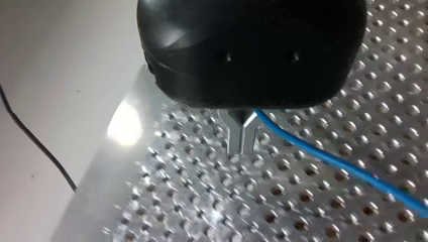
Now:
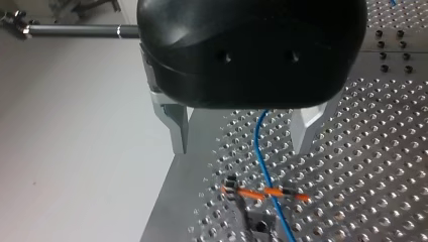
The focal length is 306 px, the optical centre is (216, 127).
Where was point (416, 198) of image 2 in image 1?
out of view
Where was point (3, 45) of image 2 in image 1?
out of view
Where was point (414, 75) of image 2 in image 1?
out of view
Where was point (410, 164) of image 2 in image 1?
out of view
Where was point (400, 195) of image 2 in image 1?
[412, 4]
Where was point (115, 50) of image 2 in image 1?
out of view
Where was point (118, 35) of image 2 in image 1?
out of view
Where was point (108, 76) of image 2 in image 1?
out of view
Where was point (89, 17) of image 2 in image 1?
out of view
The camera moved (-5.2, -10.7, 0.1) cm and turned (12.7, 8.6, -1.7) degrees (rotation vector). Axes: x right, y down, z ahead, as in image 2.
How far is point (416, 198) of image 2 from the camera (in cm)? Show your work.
In image 1: out of view, so can't triangulate
Depth ≈ 30.6 cm
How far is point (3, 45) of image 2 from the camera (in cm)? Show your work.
In image 1: out of view, so can't triangulate
Depth ≈ 211.5 cm
